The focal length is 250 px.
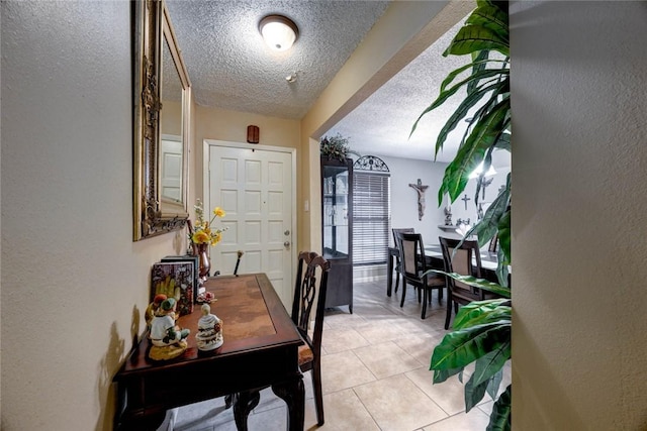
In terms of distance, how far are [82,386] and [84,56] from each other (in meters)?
0.77

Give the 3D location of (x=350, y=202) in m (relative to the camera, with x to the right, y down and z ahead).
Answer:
(0.35, -0.17, 3.34)

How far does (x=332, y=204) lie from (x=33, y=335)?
3000 millimetres

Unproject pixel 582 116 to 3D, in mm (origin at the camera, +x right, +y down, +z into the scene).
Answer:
(577, -221, 562)

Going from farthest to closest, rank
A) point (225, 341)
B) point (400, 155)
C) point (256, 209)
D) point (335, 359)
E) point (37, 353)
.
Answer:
point (400, 155) → point (256, 209) → point (335, 359) → point (225, 341) → point (37, 353)

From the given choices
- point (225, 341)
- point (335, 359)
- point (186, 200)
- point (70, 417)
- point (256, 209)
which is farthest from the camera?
point (256, 209)

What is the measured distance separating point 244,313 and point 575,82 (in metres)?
1.41

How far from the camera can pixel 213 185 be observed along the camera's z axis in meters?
2.74

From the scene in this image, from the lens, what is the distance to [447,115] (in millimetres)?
3033

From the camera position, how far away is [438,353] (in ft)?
2.48

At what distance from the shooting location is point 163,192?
1.22m

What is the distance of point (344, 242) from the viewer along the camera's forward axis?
11.0 feet

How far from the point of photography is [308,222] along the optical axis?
2.87 meters

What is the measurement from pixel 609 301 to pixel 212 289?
5.71 ft

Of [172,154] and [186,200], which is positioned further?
[186,200]

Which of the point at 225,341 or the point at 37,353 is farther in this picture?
the point at 225,341

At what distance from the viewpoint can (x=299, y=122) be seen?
3.05 metres

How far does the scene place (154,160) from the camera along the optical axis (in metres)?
1.06

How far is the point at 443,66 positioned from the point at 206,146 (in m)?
2.34

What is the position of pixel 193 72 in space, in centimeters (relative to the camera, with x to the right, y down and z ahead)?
(-105, -115, 203)

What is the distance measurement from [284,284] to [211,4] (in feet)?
8.41

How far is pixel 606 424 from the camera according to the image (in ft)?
1.69

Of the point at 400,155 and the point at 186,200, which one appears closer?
the point at 186,200
